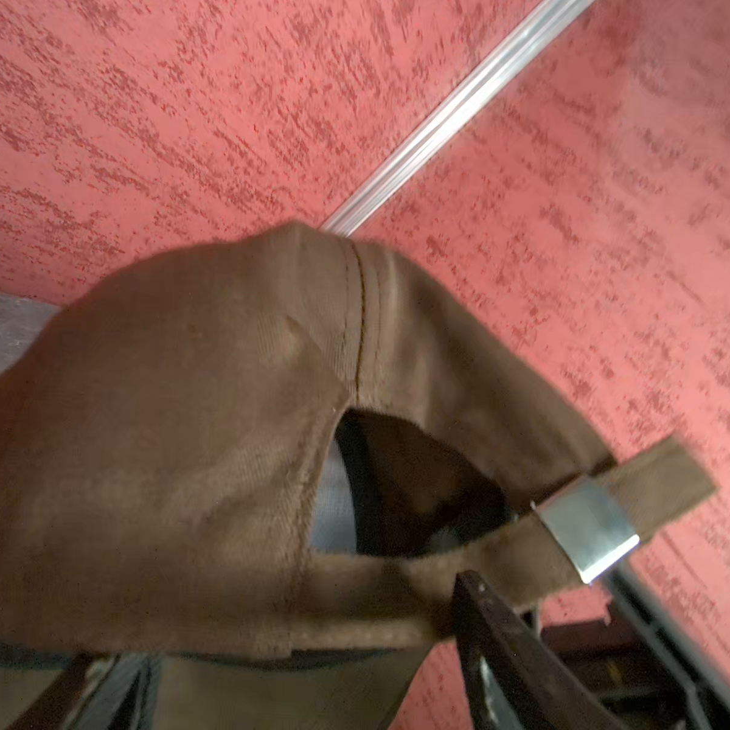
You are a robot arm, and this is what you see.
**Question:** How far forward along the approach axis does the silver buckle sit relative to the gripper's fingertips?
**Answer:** 0.6 inches

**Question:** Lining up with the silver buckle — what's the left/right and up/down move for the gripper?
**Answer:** 2.8 inches right; 0.2 inches up

